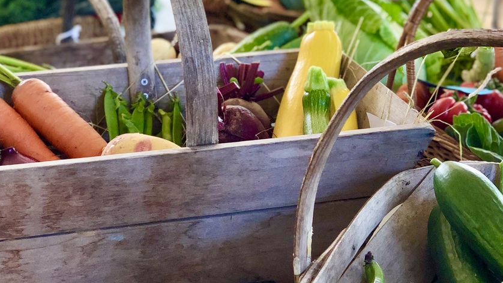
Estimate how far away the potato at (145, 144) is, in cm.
91.7
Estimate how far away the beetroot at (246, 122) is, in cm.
101.6
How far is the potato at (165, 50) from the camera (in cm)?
142.9
